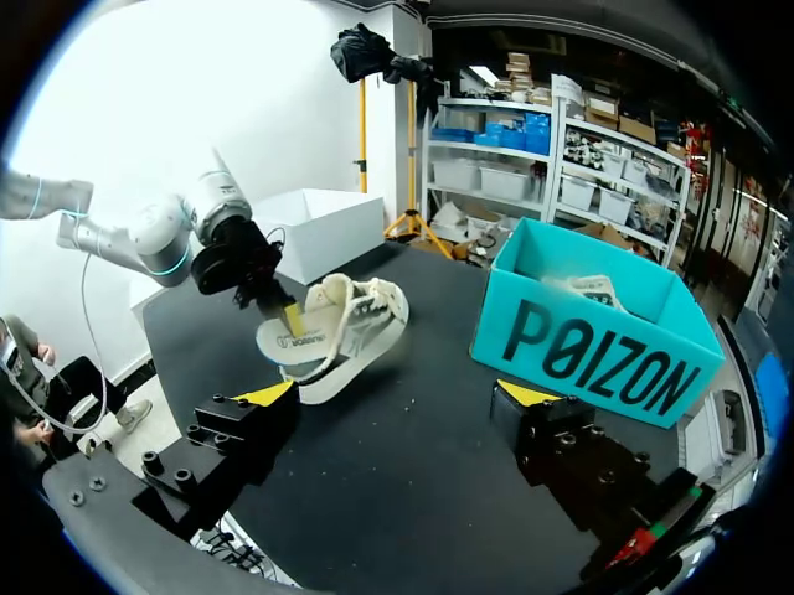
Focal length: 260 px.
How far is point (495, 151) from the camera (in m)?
1.81
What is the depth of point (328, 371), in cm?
30.5
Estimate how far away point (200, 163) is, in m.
0.28
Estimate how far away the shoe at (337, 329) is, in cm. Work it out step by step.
Actual span: about 12.6 cm
Edges: (308, 293), (366, 364)
Span in the image = sqrt((366 - 308)^2 + (364 - 293)^2) = 92 px
Depth = focal length * actual span / span in the image = 260 * 12.6 / 92 = 35.6 cm
